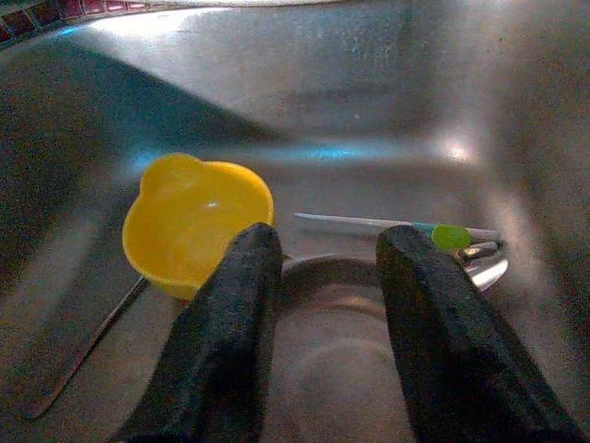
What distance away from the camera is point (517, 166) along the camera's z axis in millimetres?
256

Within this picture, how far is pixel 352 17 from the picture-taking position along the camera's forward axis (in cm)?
24.8

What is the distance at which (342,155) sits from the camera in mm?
324

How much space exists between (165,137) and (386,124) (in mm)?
195

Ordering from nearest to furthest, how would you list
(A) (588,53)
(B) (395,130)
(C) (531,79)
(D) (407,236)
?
(D) (407,236) → (A) (588,53) → (C) (531,79) → (B) (395,130)

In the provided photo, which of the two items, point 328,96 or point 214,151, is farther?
point 214,151

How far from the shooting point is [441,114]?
28.2cm

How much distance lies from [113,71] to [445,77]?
10.06 inches

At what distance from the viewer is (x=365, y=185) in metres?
0.317

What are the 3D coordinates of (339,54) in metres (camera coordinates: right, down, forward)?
(0.033, -0.117, 0.267)

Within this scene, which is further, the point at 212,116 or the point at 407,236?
the point at 212,116

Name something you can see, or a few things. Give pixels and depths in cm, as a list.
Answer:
- green-tipped utensil (451, 236): 27.5 cm

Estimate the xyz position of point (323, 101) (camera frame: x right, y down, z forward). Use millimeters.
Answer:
(23, -93, 296)

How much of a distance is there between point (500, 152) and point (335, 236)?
135mm

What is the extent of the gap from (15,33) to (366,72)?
262mm

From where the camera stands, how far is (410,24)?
24.4 cm

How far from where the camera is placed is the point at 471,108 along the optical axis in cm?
27.0

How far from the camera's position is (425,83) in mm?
269
